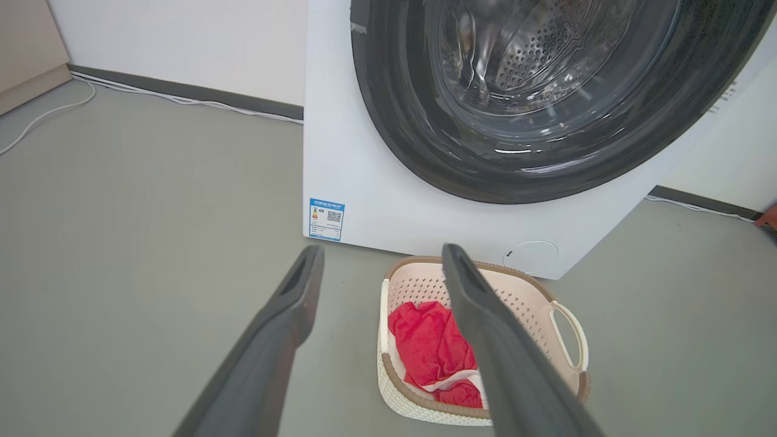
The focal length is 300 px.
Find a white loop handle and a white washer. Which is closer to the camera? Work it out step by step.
White loop handle: at (581, 366), depth ≈ 39.9 cm
White washer: at (392, 198), depth ≈ 54.9 cm
Compare the depths: 39.9 < 54.9
Closer: white loop handle
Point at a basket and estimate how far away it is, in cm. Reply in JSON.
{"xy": [414, 283], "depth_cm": 53.3}
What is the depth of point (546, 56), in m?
0.415
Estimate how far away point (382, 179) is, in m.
0.521
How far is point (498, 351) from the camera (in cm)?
6.3
